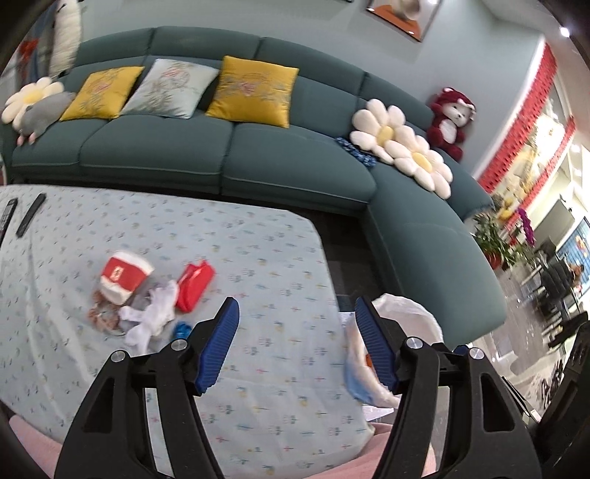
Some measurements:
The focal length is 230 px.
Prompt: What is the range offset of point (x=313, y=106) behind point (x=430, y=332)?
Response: About 0.756 meters further away.

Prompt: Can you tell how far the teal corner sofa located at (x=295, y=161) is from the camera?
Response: Roughly 0.916 meters from the viewpoint.

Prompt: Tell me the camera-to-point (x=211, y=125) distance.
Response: It's about 0.914 meters away.

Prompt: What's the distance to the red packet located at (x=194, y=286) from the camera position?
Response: 0.342 meters or so.

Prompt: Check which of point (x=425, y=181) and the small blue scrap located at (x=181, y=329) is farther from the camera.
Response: Point (x=425, y=181), I'd say.

